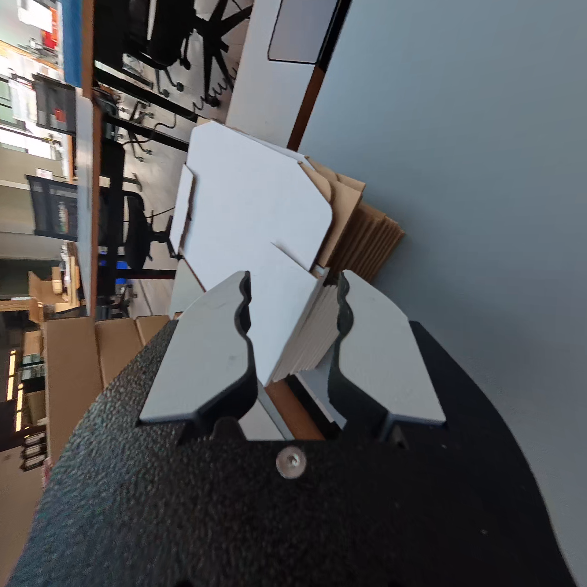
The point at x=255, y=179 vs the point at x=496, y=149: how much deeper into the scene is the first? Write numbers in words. two inches
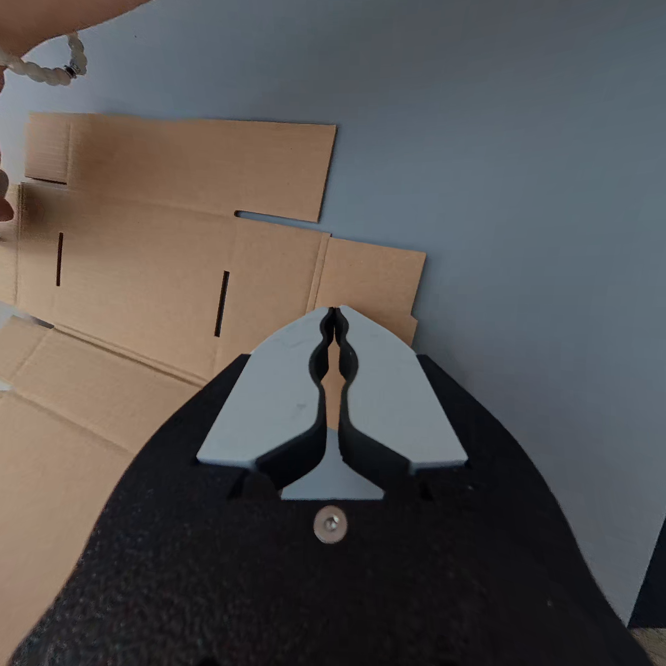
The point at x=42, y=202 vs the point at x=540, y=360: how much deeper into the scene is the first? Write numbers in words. four inches
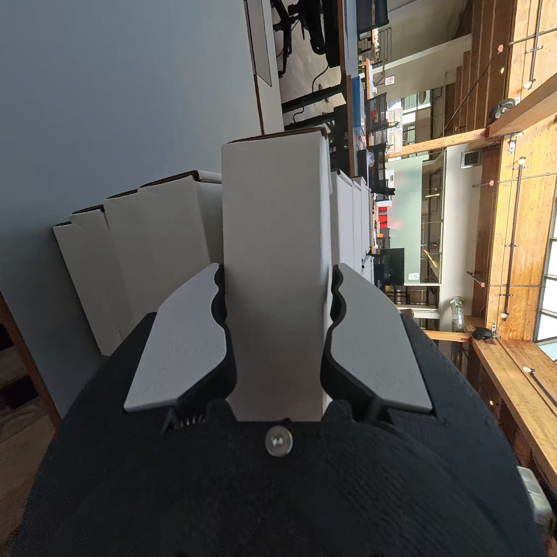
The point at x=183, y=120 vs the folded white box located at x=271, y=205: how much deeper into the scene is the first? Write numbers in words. eleven inches
